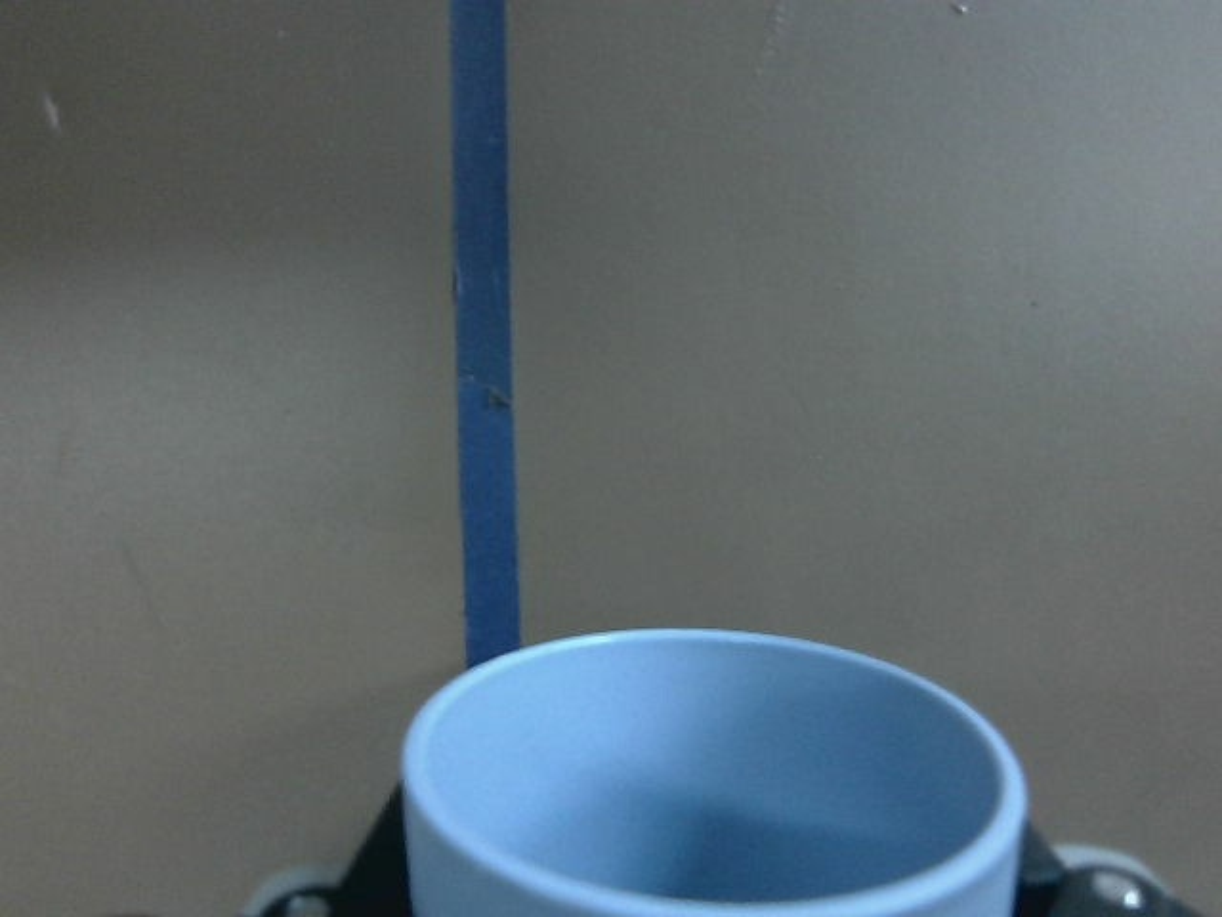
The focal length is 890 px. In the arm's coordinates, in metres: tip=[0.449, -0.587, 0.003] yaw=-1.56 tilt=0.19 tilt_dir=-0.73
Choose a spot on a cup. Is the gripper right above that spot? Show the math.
Cup: at (631, 772)
Spot straight below the gripper: (680, 780)
Error right in the image ≈ -0.012 m
Error up in the image ≈ 0.007 m
Image right, in the arm's axes = (cos(yaw), sin(yaw)) = (cos(-1.56), sin(-1.56)) = (0.011, -1.000)
Image up, in the arm's axes = (-sin(yaw), cos(yaw)) = (1.000, 0.011)
Move = error right × image right + error up × image up = -0.012 × (0.011, -1.000) + 0.007 × (1.000, 0.011) = (0.007, 0.012) m
Goal = tip + move = (0.449, -0.587) + (0.007, 0.012) = (0.456, -0.575) m
Distance to move = √(0.007² + 0.012²) = 0.014 m
Lined up (within 0.02 m)? 0.014 < 0.02, so yes
